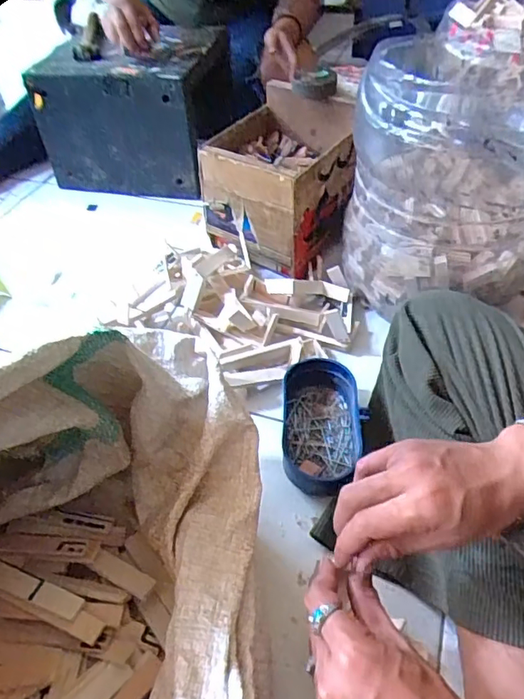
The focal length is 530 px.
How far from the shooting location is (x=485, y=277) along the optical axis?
596mm

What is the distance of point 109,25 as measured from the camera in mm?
787

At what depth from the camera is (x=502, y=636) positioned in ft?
1.33

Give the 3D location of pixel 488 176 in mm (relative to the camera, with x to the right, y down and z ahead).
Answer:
(287, -220, 667)

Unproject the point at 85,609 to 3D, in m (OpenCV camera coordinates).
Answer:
(-0.146, 0.216, 0.436)

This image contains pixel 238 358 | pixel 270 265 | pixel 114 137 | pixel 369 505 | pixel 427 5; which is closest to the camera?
pixel 369 505

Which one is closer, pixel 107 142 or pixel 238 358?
pixel 238 358

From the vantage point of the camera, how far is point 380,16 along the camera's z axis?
3.790ft

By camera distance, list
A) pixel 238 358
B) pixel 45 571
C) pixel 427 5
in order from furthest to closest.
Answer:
1. pixel 427 5
2. pixel 238 358
3. pixel 45 571

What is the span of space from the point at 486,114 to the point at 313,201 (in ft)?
0.77

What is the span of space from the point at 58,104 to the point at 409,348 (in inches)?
26.38

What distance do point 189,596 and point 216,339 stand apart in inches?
14.01

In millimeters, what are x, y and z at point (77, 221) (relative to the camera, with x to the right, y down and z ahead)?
(-309, -214, 879)

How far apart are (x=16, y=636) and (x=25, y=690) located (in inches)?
1.82

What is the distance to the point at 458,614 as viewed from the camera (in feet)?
1.39

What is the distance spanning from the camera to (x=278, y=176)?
0.64 metres

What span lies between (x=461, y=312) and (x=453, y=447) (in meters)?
0.20

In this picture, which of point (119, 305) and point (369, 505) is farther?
point (119, 305)

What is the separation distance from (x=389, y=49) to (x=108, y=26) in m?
0.45

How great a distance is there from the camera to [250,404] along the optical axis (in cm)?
62.2

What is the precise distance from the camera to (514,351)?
1.633ft

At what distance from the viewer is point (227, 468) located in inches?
17.17
